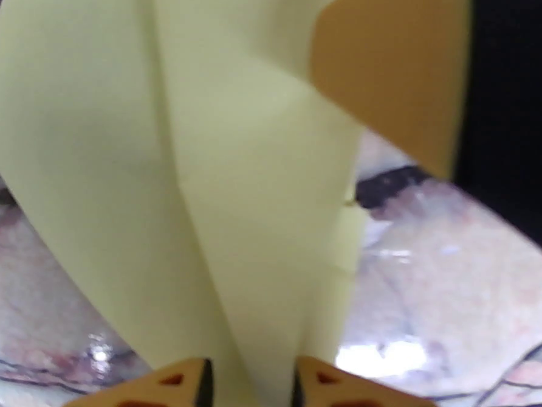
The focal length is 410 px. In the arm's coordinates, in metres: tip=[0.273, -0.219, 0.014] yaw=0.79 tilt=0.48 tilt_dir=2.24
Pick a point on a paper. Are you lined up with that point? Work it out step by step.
Paper: pixel (223, 267)
Spot straight below the gripper: (227, 348)
Gap right in the picture ≈ 0.000 m
Gap up in the picture ≈ 0.023 m
Picture right, in the arm's axes = (cos(yaw), sin(yaw)) = (cos(0.79), sin(0.79)) = (0.704, 0.710)
Picture up, in the arm's axes = (-sin(yaw), cos(yaw)) = (-0.710, 0.704)
Move = gap right * picture right + gap up * picture up = 0.000 * (0.704, 0.710) + 0.023 * (-0.710, 0.704) = (-0.016, 0.016) m
Goal = tip + move = (0.273, -0.219) + (-0.016, 0.016) = (0.257, -0.203) m
Length of the move = sqrt((-0.016)^2 + 0.016^2) = 0.023 m
Lined up (within 0.02 m)? 0.023 >= 0.02, so no
